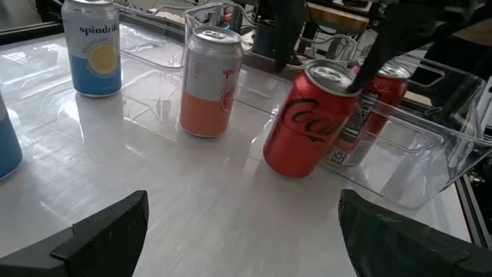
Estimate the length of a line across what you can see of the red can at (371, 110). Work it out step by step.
Physical size: about 12.4 cm
Edges: (338, 163), (400, 66)
Size in the image = sqrt((400 - 338)^2 + (163 - 66)^2) = 115 px
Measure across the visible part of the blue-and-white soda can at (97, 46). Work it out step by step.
Physical size: about 6.4 cm
Edges: (67, 48), (119, 46)
Size in the image = sqrt((119 - 67)^2 + (48 - 46)^2) = 52 px
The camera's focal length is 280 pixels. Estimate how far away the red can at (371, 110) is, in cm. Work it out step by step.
Distance = focal length * physical size / size in the image = 280 * 12.4 / 115 = 30.2 cm
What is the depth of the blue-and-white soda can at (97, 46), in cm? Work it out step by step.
Distance = focal length * physical size / size in the image = 280 * 6.4 / 52 = 34.5 cm
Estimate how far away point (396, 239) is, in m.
0.07
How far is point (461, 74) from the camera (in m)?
0.46
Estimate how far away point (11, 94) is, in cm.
37.6
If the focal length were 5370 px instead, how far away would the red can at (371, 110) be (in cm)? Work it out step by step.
Distance = focal length * physical size / size in the image = 5370 * 12.4 / 115 = 579.0 cm
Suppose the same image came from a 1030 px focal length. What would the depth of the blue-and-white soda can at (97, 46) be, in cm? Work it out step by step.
Distance = focal length * physical size / size in the image = 1030 * 6.4 / 52 = 126.8 cm
